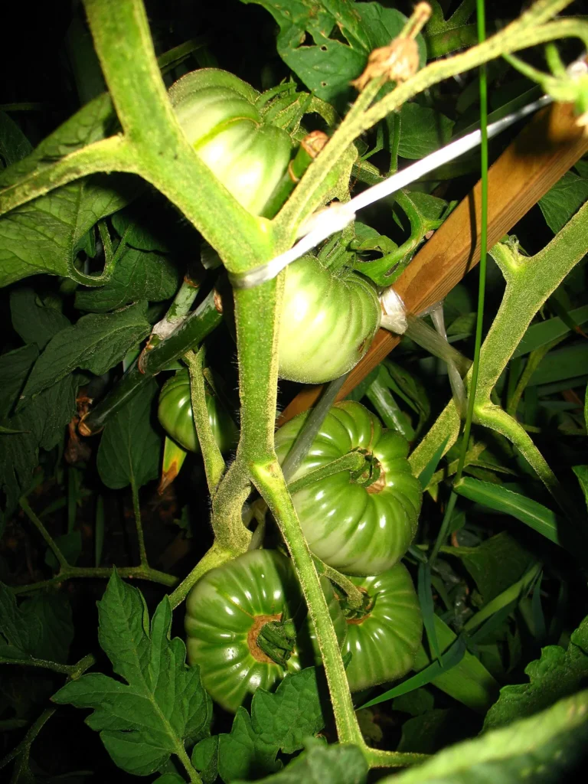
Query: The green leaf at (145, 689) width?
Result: 0.089 metres
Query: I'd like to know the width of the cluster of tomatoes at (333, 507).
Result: 0.117 metres
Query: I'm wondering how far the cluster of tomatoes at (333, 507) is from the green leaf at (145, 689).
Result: 0.124 metres
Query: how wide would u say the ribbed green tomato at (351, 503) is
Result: 0.065 metres
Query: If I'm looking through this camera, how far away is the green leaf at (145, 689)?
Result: 0.312 metres
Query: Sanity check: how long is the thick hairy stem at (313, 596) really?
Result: 0.115 metres
